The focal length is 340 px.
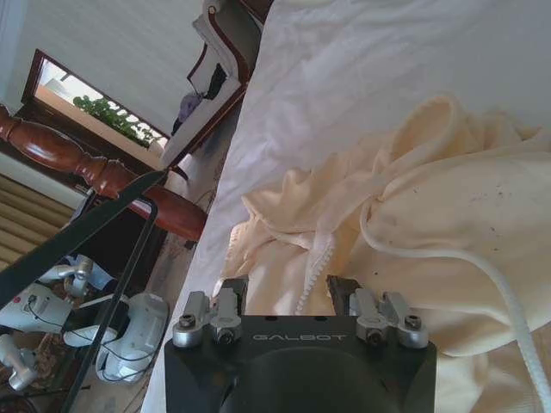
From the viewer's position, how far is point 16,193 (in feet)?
14.446

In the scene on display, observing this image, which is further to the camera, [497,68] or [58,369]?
[58,369]

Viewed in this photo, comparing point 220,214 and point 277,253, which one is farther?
point 220,214

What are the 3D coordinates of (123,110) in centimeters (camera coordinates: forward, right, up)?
(466.8, -205.8, 137.5)

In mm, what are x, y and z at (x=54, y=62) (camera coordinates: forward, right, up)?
(3957, -2571, 1745)

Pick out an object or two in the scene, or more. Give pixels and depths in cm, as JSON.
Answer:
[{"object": "clothes", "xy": [447, 198], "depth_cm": 16.6}]

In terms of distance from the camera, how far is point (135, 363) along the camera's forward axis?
81.54 inches

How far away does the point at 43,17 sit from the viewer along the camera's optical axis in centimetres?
357.8

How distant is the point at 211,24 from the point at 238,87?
1.841 ft

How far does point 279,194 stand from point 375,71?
0.783 feet

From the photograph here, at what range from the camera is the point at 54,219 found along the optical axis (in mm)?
4612

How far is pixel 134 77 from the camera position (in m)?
3.994

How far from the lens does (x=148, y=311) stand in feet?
7.256

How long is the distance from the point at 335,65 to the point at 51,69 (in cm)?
476.6

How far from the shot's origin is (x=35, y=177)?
4.320 meters

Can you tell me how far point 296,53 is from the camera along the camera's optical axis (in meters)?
0.801

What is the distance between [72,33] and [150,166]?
2028 mm

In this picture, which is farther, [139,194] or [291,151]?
[291,151]
